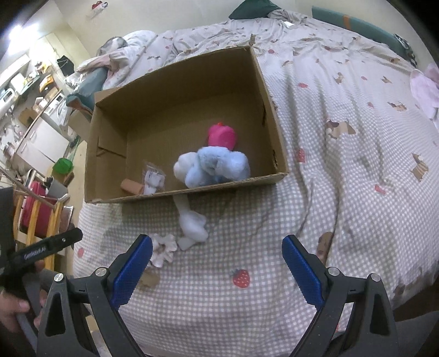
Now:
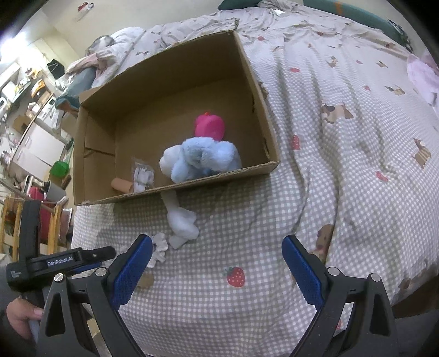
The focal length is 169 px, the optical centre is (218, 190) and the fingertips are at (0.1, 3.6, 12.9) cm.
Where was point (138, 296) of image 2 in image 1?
[143, 295]
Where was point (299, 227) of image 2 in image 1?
[302, 233]
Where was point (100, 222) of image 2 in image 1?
[107, 221]
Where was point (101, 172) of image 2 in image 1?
[113, 173]
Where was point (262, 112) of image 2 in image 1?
[274, 126]
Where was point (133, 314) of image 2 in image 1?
[137, 313]
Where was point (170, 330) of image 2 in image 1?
[174, 329]
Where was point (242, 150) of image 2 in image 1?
[252, 160]
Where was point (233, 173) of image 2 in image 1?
[245, 181]
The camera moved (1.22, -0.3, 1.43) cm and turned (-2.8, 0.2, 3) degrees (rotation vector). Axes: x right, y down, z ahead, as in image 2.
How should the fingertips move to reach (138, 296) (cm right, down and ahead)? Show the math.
In image 1: (143, 295)
Lens distortion: too large to triangulate
Depth ≈ 18.6 cm
Right of the camera ≈ -11.3 cm
Down from the camera ≈ 15.1 cm
From the fingertips = (right, down, depth) − fingertips = (-11.3, 15.1, 18.6) − (0.1, 3.6, 12.9) = (-11.4, 11.5, 5.7) cm
Would the fingertips close on that exact spot? no
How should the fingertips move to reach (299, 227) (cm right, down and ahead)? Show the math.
In image 1: (302, 233)
Lens distortion: too large to triangulate
Depth ≈ 16.0 cm
Right of the camera ≈ 8.5 cm
Down from the camera ≈ 3.9 cm
From the fingertips = (right, down, depth) − fingertips = (8.5, 3.9, 16.0) − (0.1, 3.6, 12.9) = (8.4, 0.3, 3.1) cm
Would the fingertips close on that exact spot? no
